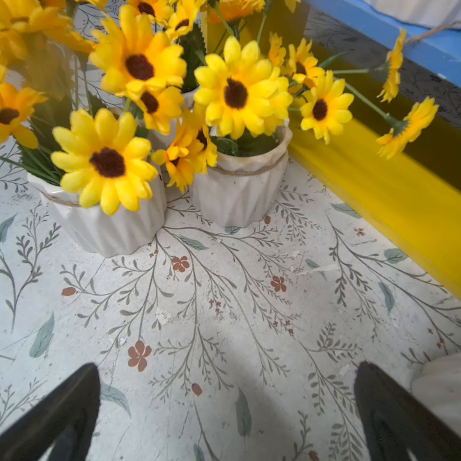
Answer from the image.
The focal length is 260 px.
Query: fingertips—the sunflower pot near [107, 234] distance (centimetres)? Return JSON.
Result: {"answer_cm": 15.9}
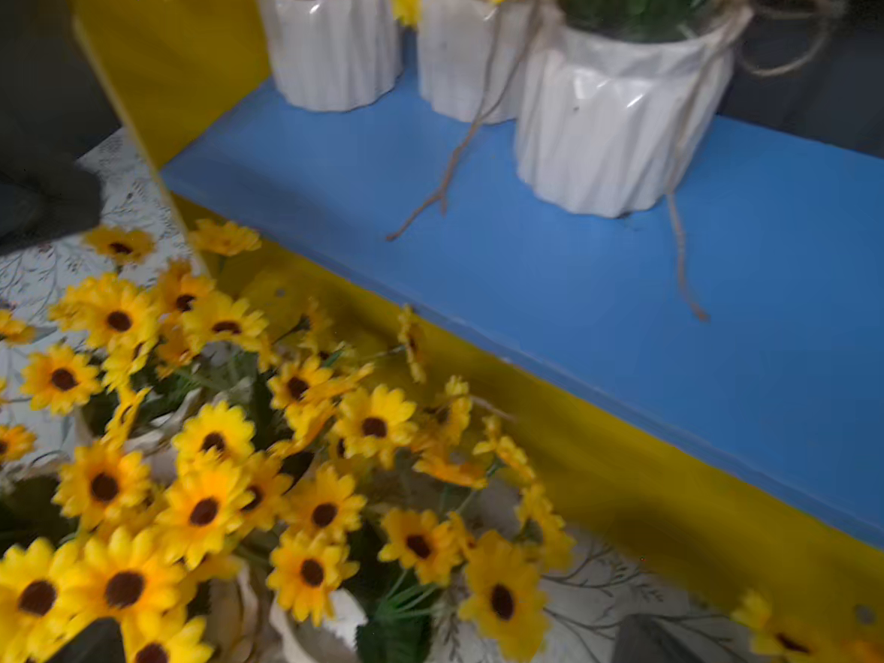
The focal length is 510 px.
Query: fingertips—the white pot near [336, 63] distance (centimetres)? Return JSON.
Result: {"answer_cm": 32.2}
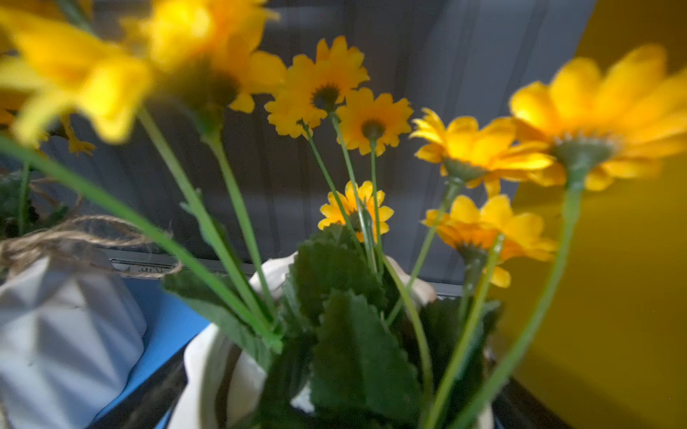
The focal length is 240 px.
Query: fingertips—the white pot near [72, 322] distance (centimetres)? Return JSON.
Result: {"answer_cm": 12.3}
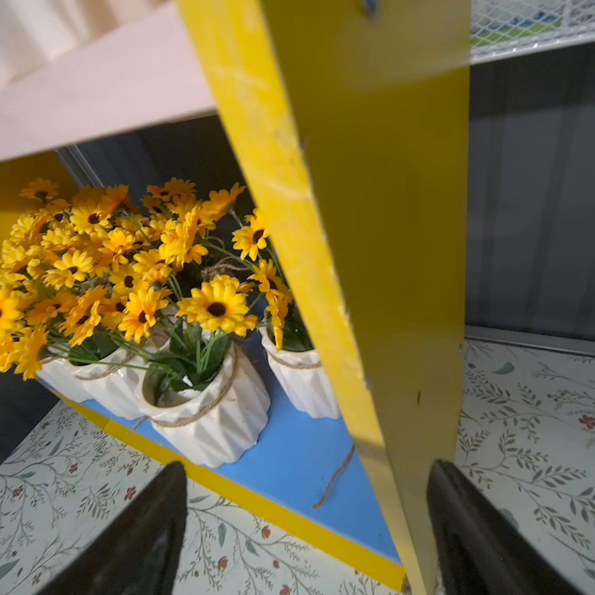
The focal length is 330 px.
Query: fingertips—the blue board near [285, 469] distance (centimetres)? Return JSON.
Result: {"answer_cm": 19.6}
